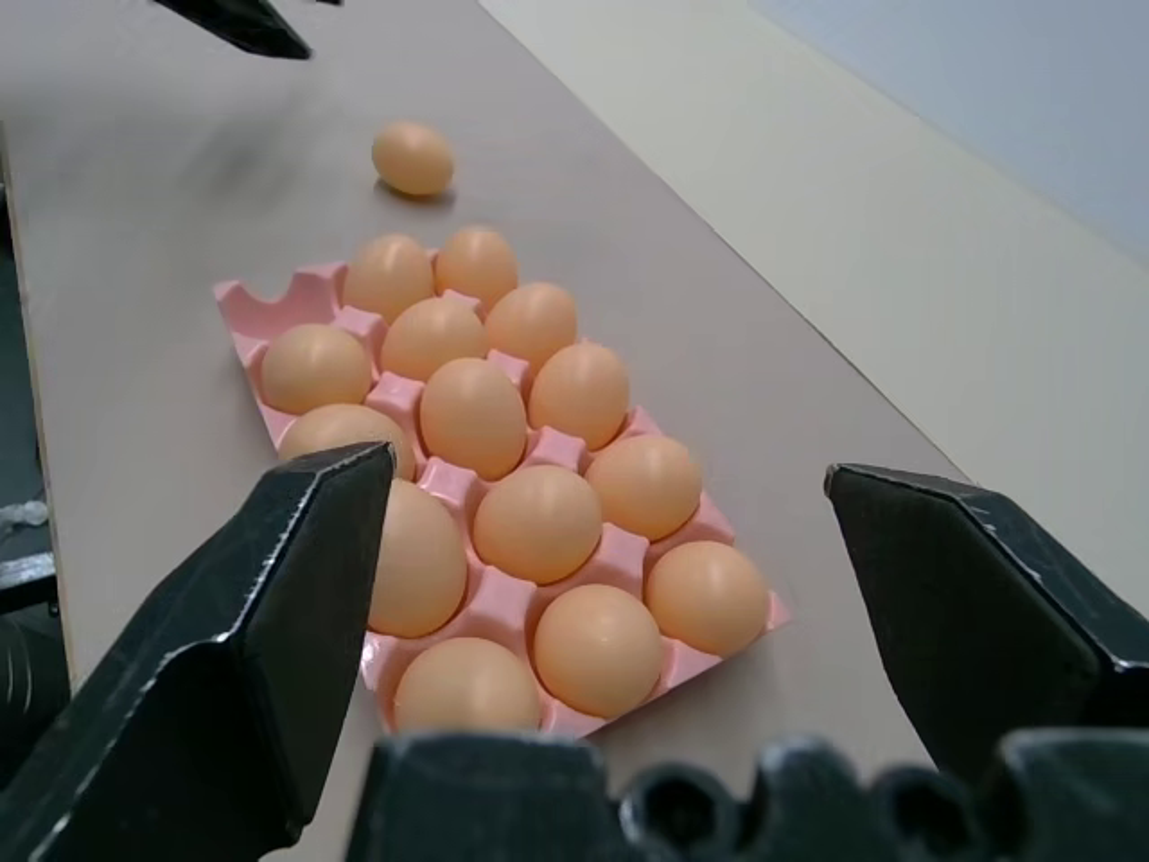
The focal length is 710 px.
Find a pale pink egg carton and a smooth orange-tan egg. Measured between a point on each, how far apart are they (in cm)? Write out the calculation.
Pale pink egg carton: at (499, 609), depth: about 21.9 cm
Smooth orange-tan egg: at (469, 683), depth: about 19.5 cm
Difference in the image plane: about 1.5 cm
Depth difference = 21.9 - 19.5 = 2.4 cm
Distance = sqrt(difference in the image plane^2 + depth difference^2) = sqrt(1.5^2 + 2.4^2) = 2.8 cm
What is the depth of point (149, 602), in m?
0.060
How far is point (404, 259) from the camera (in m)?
0.319
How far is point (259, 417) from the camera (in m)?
0.298
